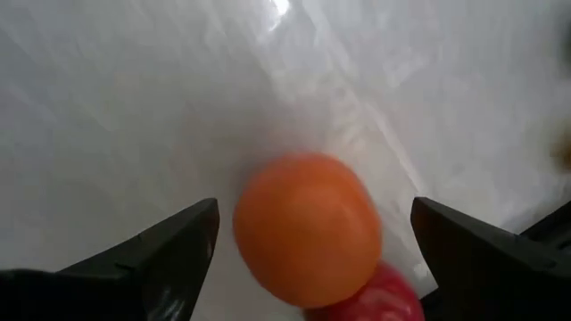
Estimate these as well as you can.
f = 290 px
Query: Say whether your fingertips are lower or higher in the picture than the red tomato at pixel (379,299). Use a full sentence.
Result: In the picture, the fingertips appear higher than the red tomato at pixel (379,299).
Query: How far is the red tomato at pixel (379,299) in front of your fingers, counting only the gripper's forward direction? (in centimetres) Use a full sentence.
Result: Ignoring sideways offset, the red tomato at pixel (379,299) is ahead of the fingertips along the tool axis by 4.2 cm.
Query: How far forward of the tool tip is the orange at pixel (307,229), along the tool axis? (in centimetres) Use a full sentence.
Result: The remaining forward travel before the fingers are even with the orange at pixel (307,229) is 1.7 cm.
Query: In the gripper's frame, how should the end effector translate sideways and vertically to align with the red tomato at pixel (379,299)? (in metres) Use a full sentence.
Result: The sideways and vertical offset from the gripper's axis to the red tomato at pixel (379,299) is 0.047 m right and 0.088 m down.
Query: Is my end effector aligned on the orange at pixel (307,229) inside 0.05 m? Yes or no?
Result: yes
